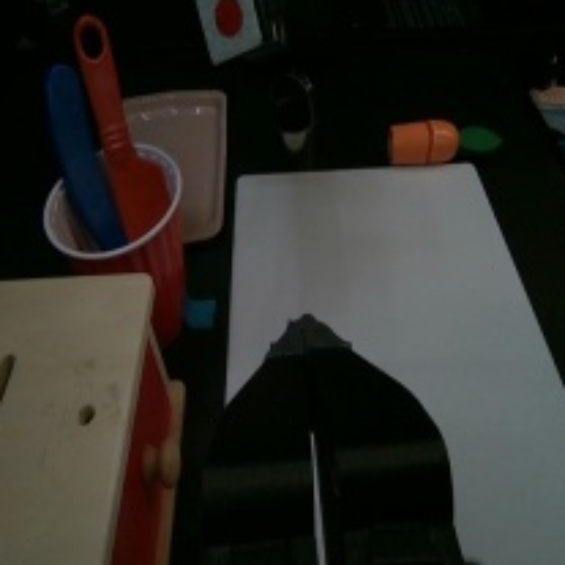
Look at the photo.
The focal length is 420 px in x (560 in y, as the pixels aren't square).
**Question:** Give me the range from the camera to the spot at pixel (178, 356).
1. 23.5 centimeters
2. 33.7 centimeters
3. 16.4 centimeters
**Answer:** 2

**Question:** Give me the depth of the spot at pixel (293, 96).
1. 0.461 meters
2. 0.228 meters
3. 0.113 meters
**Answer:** 1

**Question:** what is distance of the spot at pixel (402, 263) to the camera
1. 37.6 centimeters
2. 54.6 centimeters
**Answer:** 1

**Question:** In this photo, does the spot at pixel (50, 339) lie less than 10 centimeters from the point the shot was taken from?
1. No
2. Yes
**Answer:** 1

